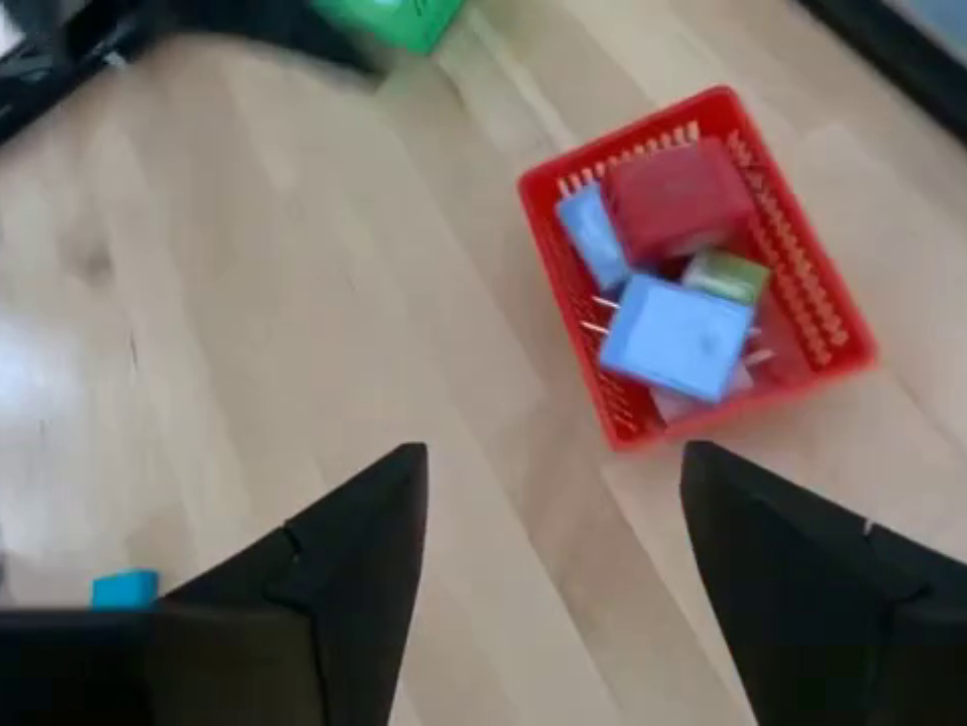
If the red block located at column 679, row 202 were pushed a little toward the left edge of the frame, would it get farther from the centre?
No.
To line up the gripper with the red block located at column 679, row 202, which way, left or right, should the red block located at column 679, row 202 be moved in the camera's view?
Left.
